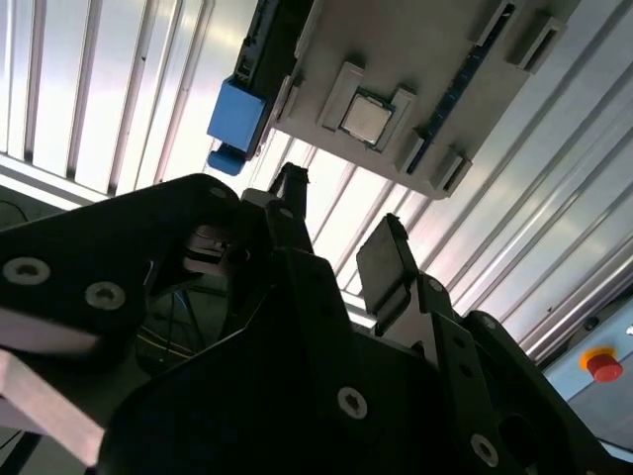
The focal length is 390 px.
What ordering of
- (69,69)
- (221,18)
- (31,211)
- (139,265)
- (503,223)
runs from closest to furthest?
(139,265)
(221,18)
(69,69)
(503,223)
(31,211)

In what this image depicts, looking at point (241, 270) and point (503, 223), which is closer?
point (241, 270)

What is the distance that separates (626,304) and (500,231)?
0.148 meters

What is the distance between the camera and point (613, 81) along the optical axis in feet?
1.024

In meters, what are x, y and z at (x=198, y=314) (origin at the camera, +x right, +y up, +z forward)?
(-0.447, -0.302, 1.508)

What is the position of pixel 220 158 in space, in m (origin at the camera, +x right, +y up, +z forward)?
(-0.045, 0.037, 0.187)

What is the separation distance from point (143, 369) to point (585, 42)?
1.224 ft

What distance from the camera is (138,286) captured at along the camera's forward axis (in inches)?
2.78

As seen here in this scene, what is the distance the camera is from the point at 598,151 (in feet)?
1.121

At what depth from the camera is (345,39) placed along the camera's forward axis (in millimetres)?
297

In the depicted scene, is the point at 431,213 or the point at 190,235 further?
the point at 431,213

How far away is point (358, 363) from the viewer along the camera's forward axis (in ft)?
0.238

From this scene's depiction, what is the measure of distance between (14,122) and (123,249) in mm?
377

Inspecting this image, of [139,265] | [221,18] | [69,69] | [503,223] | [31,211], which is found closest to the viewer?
[139,265]

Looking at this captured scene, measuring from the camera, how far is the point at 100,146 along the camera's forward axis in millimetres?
361

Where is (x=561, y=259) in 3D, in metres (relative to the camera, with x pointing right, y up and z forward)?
(0.254, -0.025, 0.401)

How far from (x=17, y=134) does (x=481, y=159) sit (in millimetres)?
424

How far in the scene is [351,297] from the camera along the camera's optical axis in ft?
1.430

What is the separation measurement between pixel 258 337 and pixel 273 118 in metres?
0.149

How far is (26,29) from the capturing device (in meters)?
0.311

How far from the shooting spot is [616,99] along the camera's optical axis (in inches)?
12.54

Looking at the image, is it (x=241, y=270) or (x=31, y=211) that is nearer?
(x=241, y=270)

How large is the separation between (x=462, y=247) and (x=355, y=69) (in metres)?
0.209
